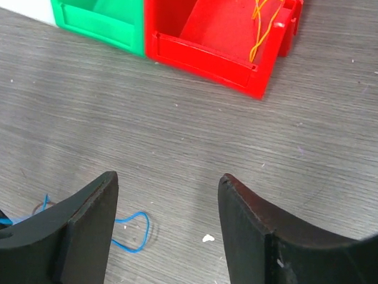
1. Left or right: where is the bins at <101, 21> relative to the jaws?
left
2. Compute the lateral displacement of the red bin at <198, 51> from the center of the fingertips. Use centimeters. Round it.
right by 3 cm
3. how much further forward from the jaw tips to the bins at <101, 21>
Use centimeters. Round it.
around 21 cm
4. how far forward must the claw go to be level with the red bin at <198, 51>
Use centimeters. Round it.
around 15 cm
